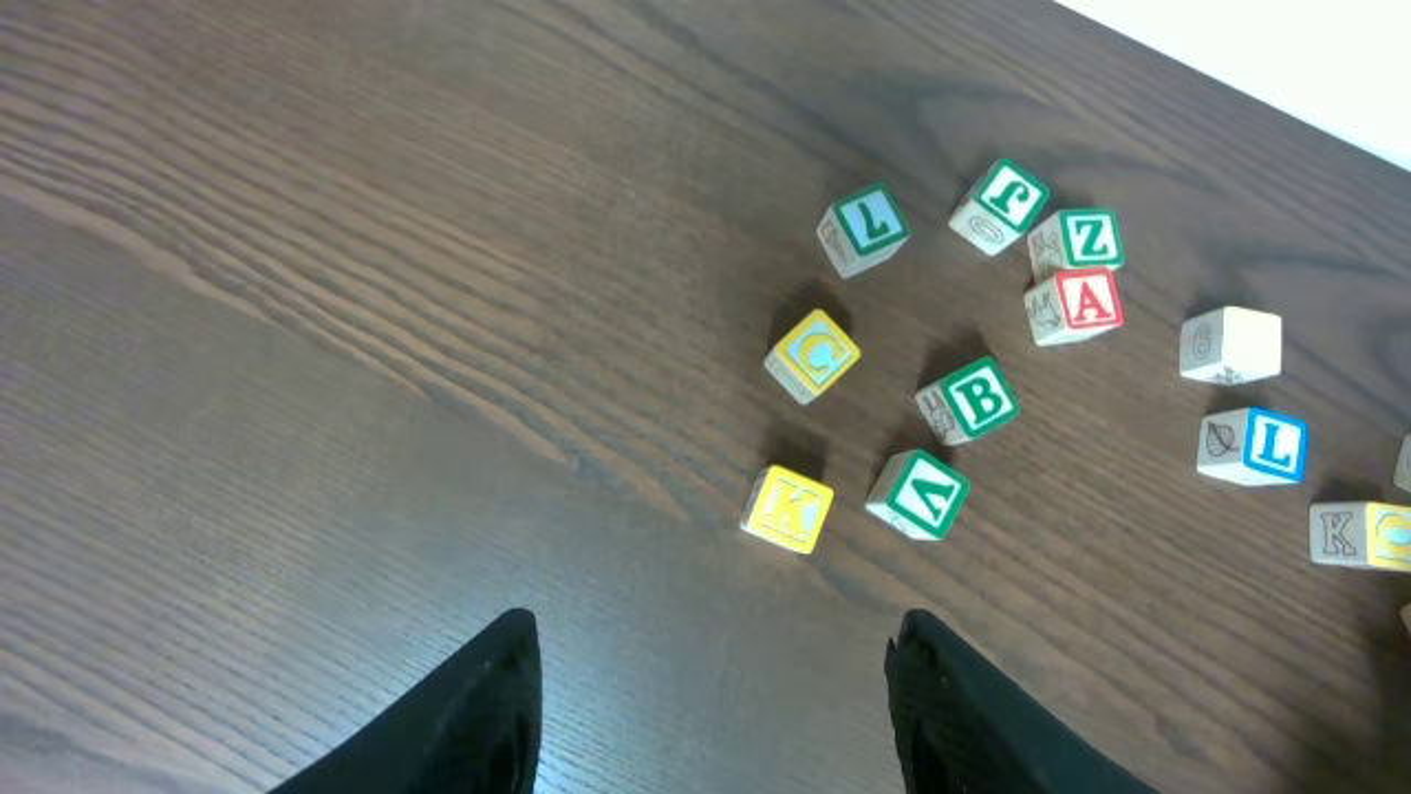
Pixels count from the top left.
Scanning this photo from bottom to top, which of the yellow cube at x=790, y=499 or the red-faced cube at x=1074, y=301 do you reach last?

the red-faced cube

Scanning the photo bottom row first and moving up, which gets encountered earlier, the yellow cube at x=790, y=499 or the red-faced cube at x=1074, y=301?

the yellow cube

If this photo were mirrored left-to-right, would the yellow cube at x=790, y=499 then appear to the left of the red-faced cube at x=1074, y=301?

no

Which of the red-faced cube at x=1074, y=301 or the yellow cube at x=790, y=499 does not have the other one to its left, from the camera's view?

the yellow cube

